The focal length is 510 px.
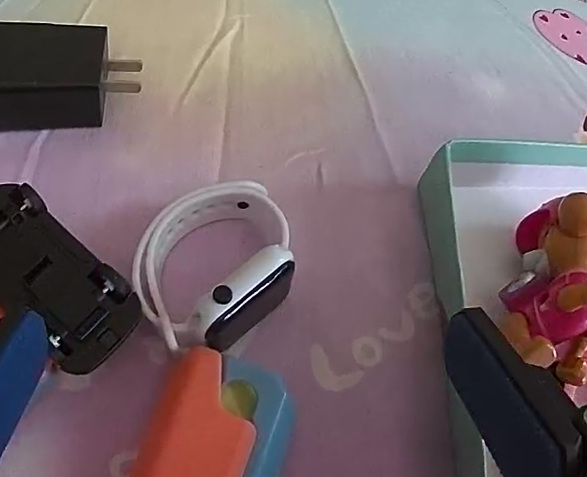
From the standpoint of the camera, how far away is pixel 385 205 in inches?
7.99

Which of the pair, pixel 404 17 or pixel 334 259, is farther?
pixel 404 17

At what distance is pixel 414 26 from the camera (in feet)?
0.833

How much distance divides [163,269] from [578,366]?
148 mm

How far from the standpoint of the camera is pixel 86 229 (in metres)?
0.175

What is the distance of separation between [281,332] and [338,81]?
119 millimetres

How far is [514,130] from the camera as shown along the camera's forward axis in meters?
0.233

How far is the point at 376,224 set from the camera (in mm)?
199

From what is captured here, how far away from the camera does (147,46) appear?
21.5 cm

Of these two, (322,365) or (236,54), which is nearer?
(322,365)

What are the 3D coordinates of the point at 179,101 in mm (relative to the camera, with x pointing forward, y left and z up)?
(206, 48, 58)

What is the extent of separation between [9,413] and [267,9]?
0.723ft

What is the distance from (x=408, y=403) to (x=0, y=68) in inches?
7.77

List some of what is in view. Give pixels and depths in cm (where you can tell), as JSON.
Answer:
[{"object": "black toy car", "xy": [43, 277], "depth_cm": 14.3}, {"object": "white smartwatch", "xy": [220, 264]}, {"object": "orange-and-blue toy", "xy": [204, 463], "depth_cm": 13.6}, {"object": "black charger", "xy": [47, 87], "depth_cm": 17.0}, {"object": "tray", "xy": [438, 181], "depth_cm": 18.2}]

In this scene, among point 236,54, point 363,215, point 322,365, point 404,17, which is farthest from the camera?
point 404,17

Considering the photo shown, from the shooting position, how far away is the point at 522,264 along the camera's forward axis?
7.77 inches

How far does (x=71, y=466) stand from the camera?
14.1 centimetres

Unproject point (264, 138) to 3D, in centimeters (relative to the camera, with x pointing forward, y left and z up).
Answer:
(20.6, 1.2, 4.1)
